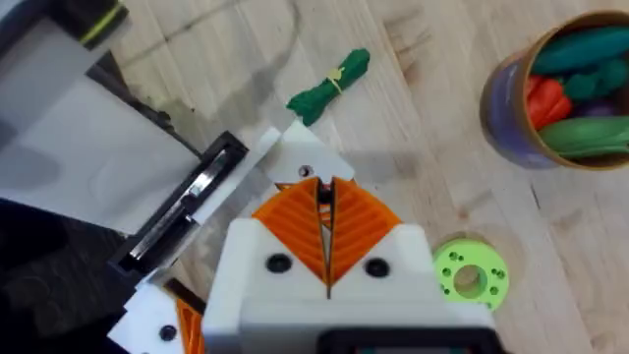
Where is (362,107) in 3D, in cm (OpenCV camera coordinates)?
(4.8, -7.2, 40.1)

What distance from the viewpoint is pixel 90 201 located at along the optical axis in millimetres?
165

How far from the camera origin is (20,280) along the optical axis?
1.168 meters

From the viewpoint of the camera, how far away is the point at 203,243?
15.91 inches

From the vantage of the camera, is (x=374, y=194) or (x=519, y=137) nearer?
(x=519, y=137)

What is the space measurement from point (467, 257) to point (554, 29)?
9.26 inches

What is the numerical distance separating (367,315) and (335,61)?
334mm

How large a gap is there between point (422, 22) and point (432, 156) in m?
0.150

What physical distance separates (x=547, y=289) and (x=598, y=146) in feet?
0.619

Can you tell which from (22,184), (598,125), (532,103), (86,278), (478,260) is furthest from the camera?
(86,278)

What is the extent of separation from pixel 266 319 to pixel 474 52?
0.393 meters

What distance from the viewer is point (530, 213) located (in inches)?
16.27

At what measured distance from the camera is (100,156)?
15.8 centimetres

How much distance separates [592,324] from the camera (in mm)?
422

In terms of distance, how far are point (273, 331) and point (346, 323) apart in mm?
22

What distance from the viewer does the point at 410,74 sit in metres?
0.401

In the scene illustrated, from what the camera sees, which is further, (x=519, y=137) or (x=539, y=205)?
(x=539, y=205)

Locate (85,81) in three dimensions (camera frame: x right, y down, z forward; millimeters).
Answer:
(-89, -34, 136)

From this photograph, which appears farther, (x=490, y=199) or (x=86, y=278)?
(x=86, y=278)

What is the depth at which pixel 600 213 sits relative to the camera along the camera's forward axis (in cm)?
41.6

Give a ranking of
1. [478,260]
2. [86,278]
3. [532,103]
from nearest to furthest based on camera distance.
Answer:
1. [532,103]
2. [478,260]
3. [86,278]

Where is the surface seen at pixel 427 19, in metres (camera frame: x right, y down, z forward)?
(0.120, -0.170, 0.399)

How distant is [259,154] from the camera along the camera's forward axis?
212mm
